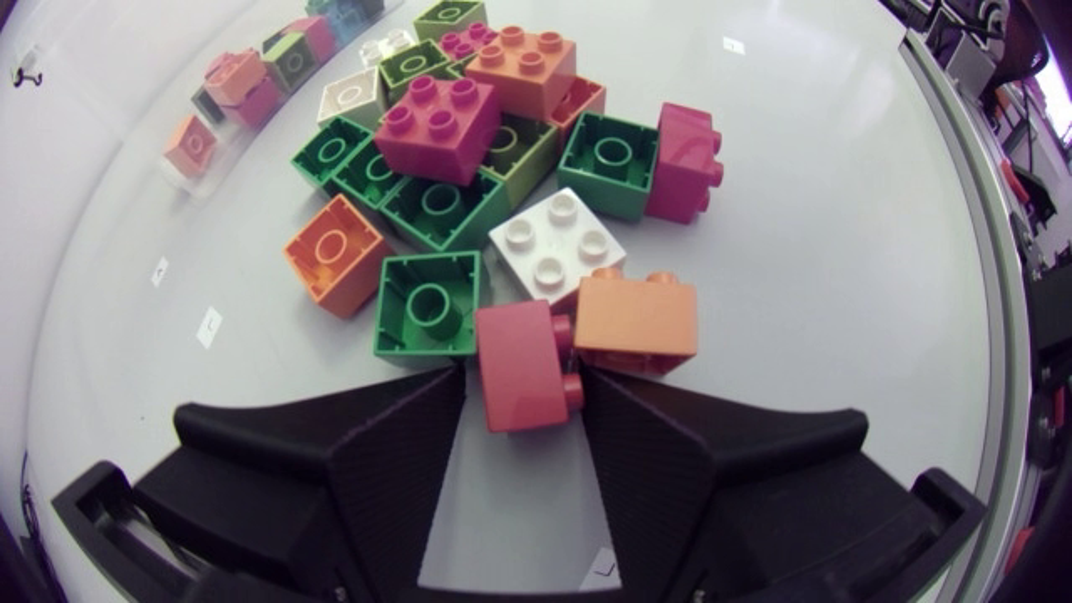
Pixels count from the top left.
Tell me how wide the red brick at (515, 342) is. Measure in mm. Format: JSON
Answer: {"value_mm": 21}
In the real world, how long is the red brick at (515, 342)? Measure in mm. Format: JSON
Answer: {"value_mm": 32}
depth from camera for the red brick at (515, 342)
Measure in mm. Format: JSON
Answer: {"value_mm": 98}
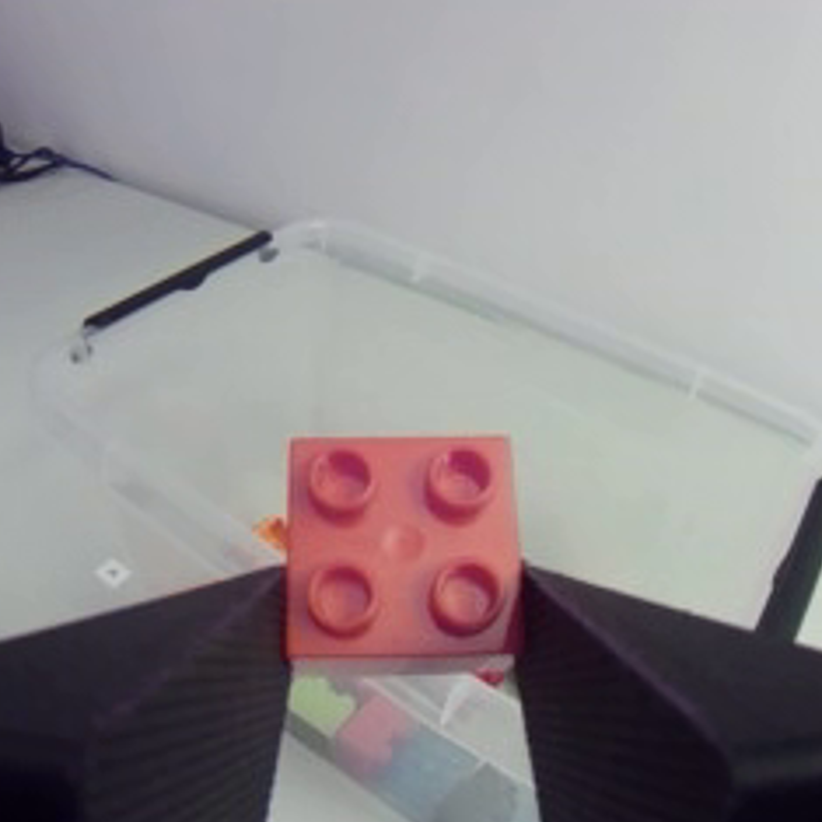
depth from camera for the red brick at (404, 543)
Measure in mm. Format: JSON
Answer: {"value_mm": 98}
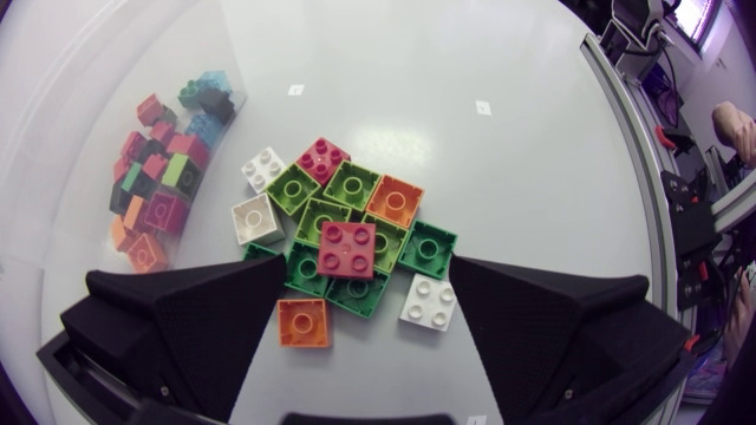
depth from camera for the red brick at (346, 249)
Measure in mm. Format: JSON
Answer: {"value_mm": 147}
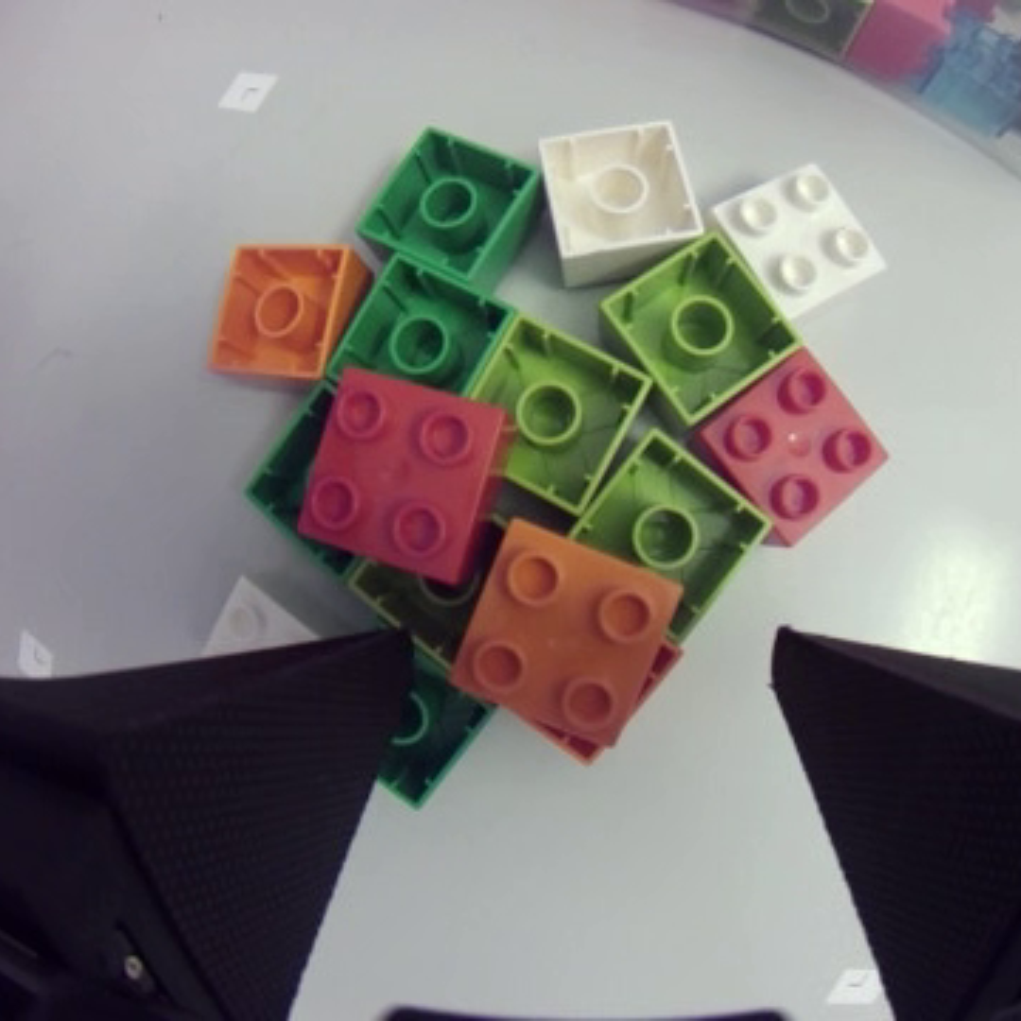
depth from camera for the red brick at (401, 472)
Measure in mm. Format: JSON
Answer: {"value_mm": 107}
